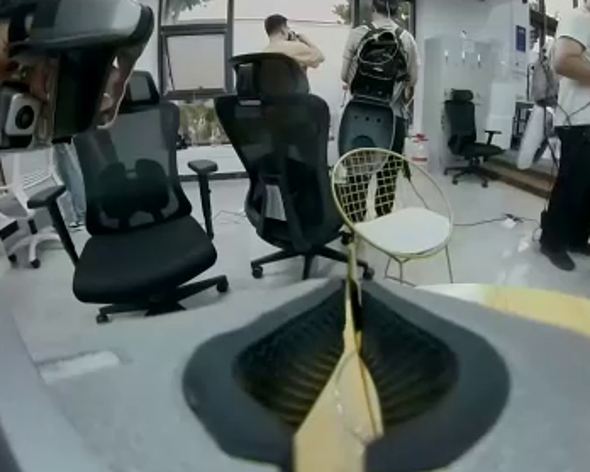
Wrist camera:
the spot at pixel (258, 48) depth value = 2.8 m
farther item, the spot at pixel (504, 233) vs the spot at pixel (468, 9) = The spot at pixel (468, 9)
the spot at pixel (504, 233)–the spot at pixel (221, 87) distance = 3.6 m
3D dist the spot at pixel (468, 9) to the spot at pixel (550, 21) = 2.9 m
sensor-to-spot at pixel (285, 0) distance = 2.5 m
the spot at pixel (221, 87) depth = 3.0 m
the spot at pixel (550, 21) depth = 2.5 m
the spot at pixel (258, 48) / the spot at pixel (285, 0) distance = 0.8 m
